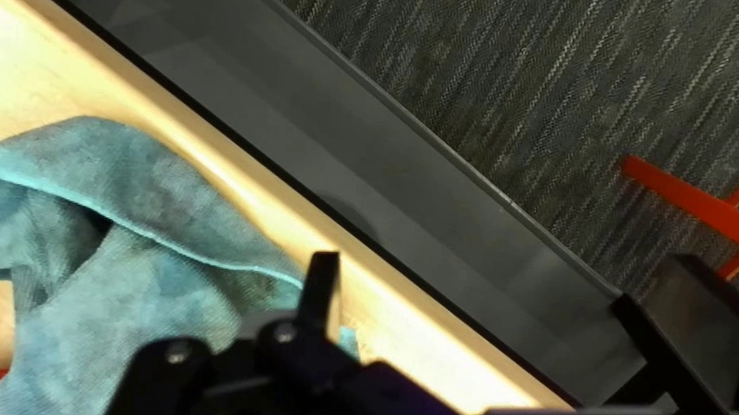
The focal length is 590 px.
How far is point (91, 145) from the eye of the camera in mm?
302

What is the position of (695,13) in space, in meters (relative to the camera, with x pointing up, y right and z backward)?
(0.410, 0.689, -1.211)

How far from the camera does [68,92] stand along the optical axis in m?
0.33

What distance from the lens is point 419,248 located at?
4.574 ft

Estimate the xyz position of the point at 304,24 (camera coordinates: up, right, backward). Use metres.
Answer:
(0.402, -0.141, -1.292)

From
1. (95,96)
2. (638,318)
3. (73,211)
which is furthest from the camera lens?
(638,318)

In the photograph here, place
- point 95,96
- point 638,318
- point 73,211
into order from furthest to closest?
point 638,318 → point 95,96 → point 73,211

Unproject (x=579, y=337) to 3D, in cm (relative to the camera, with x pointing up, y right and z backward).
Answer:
(-32.1, 52.0, -142.6)

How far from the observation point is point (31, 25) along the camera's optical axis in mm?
318

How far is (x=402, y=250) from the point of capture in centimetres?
139.8

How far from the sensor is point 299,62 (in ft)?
4.29

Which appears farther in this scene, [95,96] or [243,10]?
[243,10]

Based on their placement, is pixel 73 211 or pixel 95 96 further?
pixel 95 96

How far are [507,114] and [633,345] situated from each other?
652 mm

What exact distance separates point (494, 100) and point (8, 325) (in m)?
1.10

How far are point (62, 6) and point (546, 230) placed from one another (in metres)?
1.19

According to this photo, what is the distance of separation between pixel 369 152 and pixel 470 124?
9.40 inches

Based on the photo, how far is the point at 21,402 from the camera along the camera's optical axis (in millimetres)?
290

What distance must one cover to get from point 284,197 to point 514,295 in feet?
3.79

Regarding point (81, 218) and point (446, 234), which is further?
point (446, 234)

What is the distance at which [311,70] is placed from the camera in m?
1.31

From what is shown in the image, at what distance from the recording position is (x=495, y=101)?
129.5cm

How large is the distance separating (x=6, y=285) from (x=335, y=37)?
1037 mm
